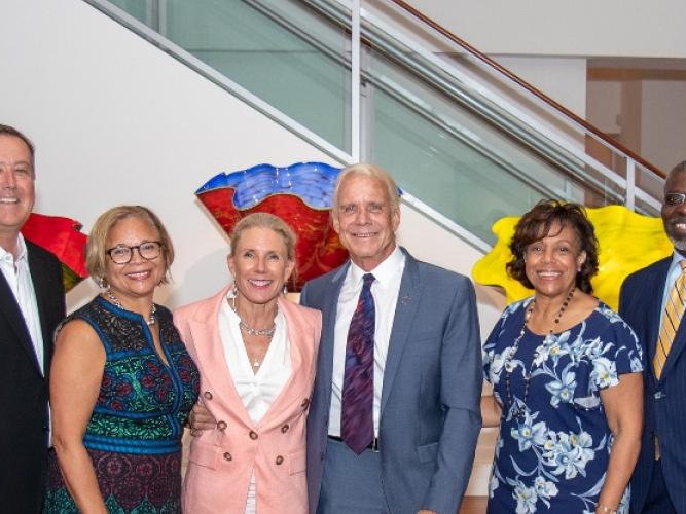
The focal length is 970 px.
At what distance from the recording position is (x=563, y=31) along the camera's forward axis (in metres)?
7.16

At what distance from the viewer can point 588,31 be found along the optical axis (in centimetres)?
717

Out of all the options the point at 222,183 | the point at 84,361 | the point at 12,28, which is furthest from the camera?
the point at 12,28

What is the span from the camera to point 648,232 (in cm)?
378

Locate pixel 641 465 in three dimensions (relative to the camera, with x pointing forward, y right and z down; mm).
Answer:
(2535, 796, 556)

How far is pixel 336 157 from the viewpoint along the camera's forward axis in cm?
488

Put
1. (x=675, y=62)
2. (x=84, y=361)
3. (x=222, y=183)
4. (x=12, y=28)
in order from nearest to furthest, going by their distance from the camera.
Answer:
(x=84, y=361) < (x=222, y=183) < (x=12, y=28) < (x=675, y=62)

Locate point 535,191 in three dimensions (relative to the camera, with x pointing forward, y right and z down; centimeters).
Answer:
(504, 101, -34)

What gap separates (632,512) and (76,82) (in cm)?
346

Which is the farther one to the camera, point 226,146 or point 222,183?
point 226,146

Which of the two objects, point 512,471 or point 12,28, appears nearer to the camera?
point 512,471

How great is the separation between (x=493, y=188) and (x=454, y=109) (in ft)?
1.51

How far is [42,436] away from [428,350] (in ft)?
3.29

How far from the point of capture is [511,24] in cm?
716

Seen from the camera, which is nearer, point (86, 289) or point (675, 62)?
point (86, 289)

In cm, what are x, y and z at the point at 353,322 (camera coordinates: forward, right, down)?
(255, 3, 17)

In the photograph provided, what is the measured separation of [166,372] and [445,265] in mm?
2706

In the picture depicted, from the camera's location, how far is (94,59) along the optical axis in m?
4.86

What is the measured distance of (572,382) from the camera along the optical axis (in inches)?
92.9

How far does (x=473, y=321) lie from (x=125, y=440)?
36.0 inches

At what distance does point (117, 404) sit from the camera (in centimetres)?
237

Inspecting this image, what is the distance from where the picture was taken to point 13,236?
8.63 feet

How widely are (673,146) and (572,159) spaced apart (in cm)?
515
